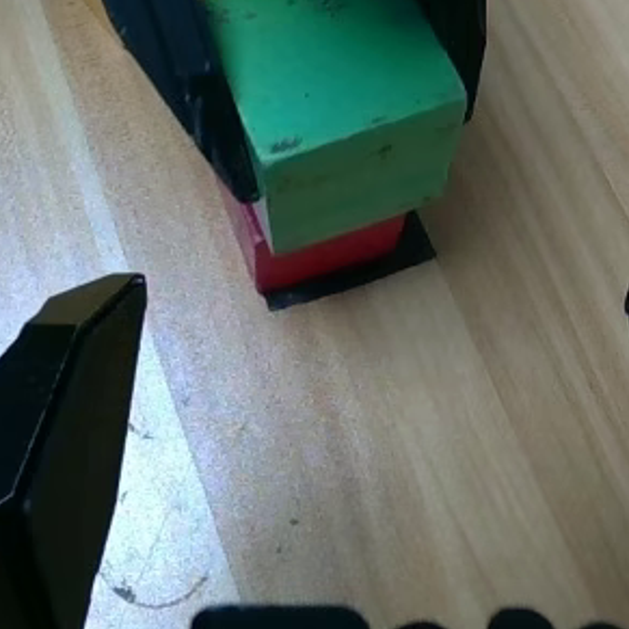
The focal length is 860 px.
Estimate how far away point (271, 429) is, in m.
0.218
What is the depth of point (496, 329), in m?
0.231
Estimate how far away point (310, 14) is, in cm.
16.4
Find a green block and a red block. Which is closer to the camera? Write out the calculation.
Green block: at (349, 91), depth ≈ 15.6 cm
Red block: at (314, 266), depth ≈ 22.4 cm
Comparison: 15.6 < 22.4
Answer: green block
